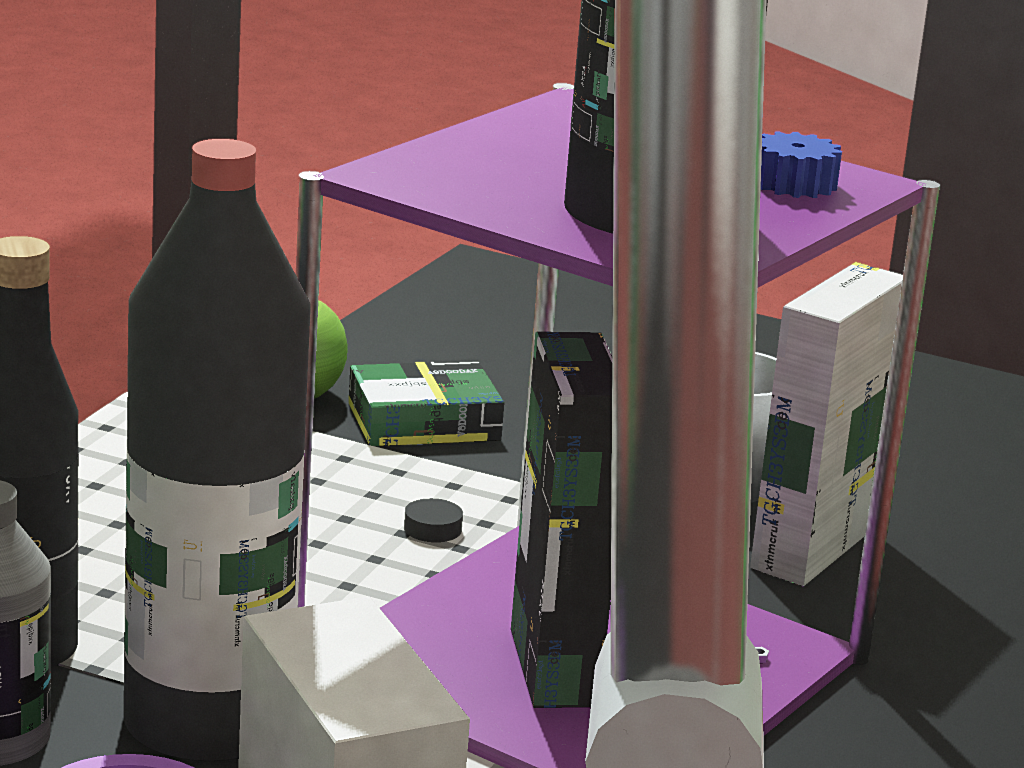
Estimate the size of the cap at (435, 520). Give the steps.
True span ≈ 3.5 cm
Endpoints: (404, 520), (462, 520)
Span in pixels = 462 - 404 = 58 px
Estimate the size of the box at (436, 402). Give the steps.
True span ≈ 10.3 cm
Endpoints: (350, 406), (502, 399)
Span in pixels = √((502 - 350)² + (406 - 399)²) = 152 px
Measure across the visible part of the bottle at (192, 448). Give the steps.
True span ≈ 8.7 cm
Endpoints: (126, 448), (304, 450)
Span in pixels = √((304 - 126)² + (450 - 448)²) = 178 px
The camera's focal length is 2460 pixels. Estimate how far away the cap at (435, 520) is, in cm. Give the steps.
Depth = focal length × true span / span in pixels = 2460 × 3.5 / 58 = 148.4 cm
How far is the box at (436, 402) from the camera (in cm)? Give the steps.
Depth = focal length × true span / span in pixels = 2460 × 10.3 / 152 = 166.7 cm
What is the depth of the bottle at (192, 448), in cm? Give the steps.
Depth = focal length × true span / span in pixels = 2460 × 8.7 / 178 = 120.2 cm
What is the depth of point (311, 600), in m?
1.408
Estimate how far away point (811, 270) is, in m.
4.011
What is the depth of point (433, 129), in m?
4.554
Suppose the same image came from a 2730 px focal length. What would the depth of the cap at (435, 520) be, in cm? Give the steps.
Depth = focal length × true span / span in pixels = 2730 × 3.5 / 58 = 164.7 cm
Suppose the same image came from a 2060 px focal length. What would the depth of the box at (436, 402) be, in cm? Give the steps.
Depth = focal length × true span / span in pixels = 2060 × 10.3 / 152 = 139.6 cm
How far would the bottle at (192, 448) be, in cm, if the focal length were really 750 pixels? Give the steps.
Depth = focal length × true span / span in pixels = 750 × 8.7 / 178 = 36.7 cm
